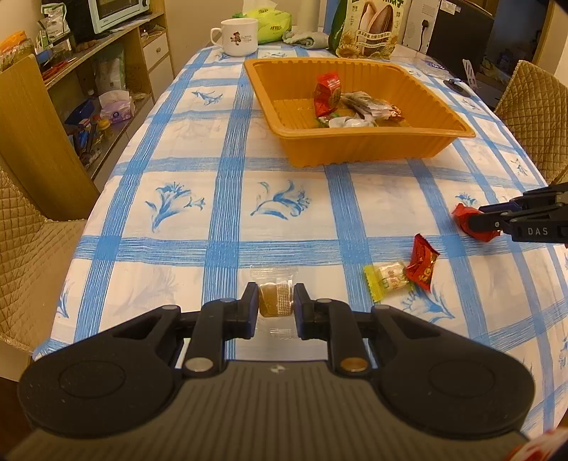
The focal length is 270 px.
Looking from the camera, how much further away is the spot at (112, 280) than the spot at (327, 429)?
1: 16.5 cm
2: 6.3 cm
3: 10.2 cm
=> 1
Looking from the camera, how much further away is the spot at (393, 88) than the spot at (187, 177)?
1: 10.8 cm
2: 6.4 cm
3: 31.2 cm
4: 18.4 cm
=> 1
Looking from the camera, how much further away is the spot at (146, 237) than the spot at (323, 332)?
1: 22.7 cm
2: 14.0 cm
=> 2
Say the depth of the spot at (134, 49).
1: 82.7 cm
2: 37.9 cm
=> 1
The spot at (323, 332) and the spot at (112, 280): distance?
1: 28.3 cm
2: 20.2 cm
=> 2
